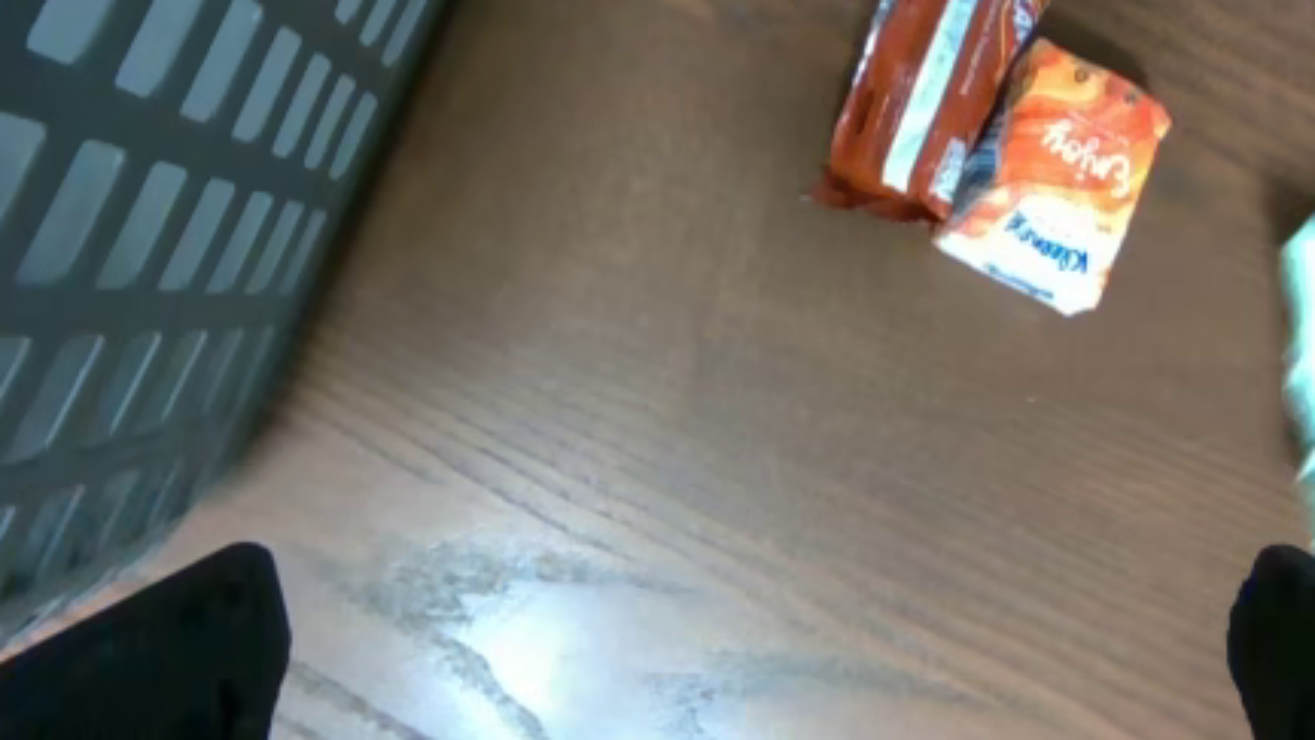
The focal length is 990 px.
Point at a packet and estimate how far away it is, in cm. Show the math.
Pixel: (1060, 162)
Opposite edges: (1008, 282), (1111, 75)
Span in the image = √((1111 - 1008)² + (282 - 75)²) = 231 px
True span ≈ 7.3 cm
Depth = focal length · true span / span in the image = 990 · 7.3 / 231 = 31.3 cm
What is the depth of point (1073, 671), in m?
0.325
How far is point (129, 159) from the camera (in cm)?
17.7
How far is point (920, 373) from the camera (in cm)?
33.3
